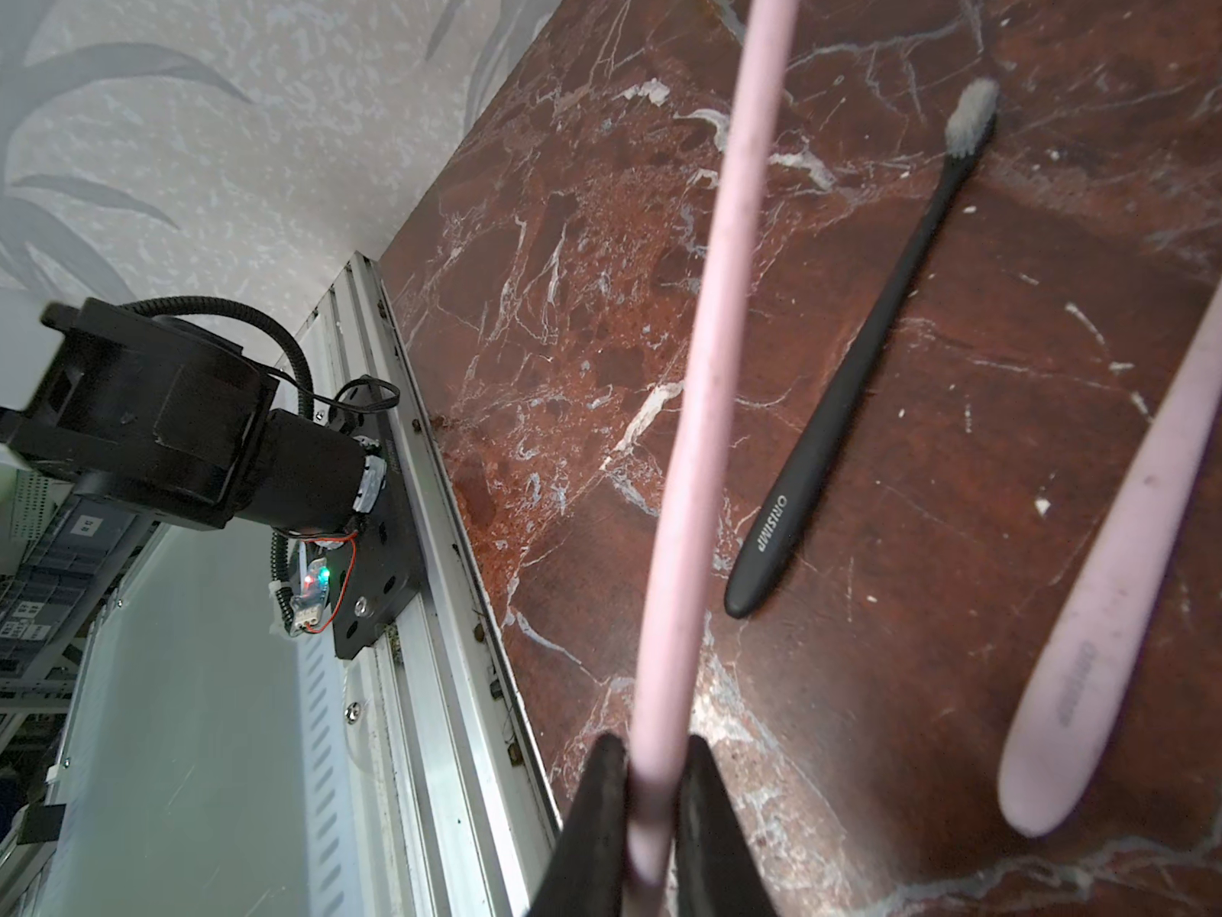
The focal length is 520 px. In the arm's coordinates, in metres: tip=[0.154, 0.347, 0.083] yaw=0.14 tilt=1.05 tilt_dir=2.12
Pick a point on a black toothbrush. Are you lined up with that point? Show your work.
Black toothbrush: pixel (777, 529)
Spot straight below the gripper: (795, 750)
Offset right in the image ≈ 0.004 m
Offset up in the image ≈ 0.059 m
Image right, in the arm's axes = (cos(yaw), sin(yaw)) = (cos(0.14), sin(0.14)) = (0.990, 0.140)
Image up, in the arm's axes = (-sin(yaw), cos(yaw)) = (-0.140, 0.990)
Move = offset right × image right + offset up × image up = 0.004 × (0.990, 0.140) + 0.059 × (-0.140, 0.990) = (-0.004, 0.059) m
Goal = tip + move = (0.154, 0.347) + (-0.004, 0.059) = (0.150, 0.406) m
Distance to move = √((-0.004)² + 0.059²) = 0.059 m
Lined up (within 0.02 m)? 0.059 ≥ 0.02, so no
